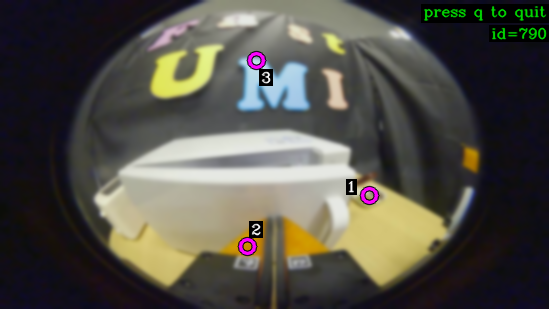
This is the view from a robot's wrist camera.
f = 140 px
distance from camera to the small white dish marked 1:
18.7 inches
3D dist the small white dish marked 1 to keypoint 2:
23.5 inches
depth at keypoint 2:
3.3 inches
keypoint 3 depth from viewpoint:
21.0 inches
